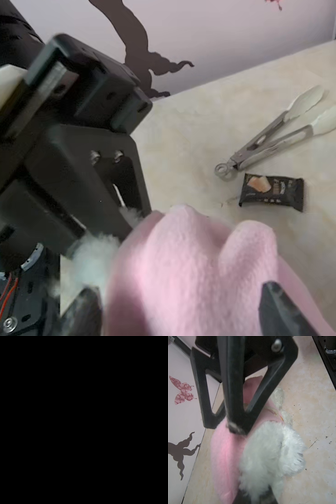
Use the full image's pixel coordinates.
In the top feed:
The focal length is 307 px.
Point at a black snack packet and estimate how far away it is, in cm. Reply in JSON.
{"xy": [272, 192], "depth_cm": 41.4}
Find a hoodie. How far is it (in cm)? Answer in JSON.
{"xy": [194, 245], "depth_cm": 10.9}
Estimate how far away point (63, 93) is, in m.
0.144
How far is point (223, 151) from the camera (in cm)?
51.0
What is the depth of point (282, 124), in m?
0.506
